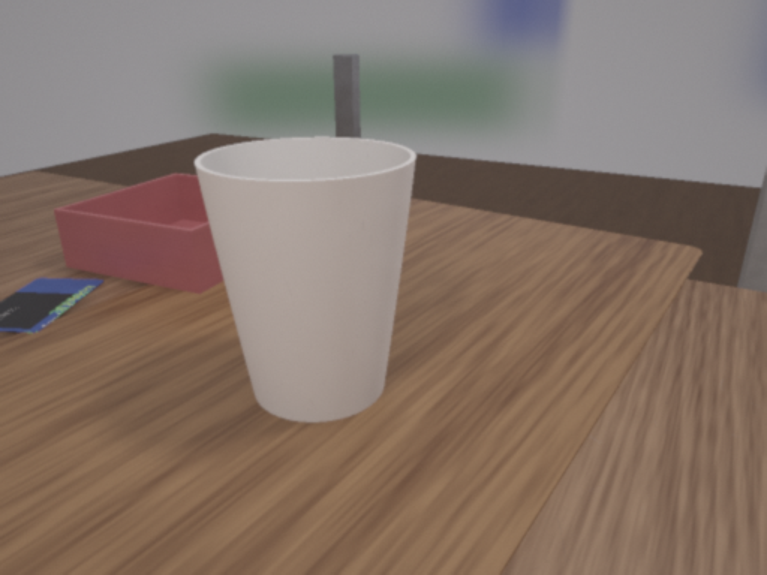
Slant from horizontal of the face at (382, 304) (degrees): 82°
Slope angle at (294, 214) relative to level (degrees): 84°
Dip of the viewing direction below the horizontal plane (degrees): 23°
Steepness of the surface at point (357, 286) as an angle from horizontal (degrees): 83°
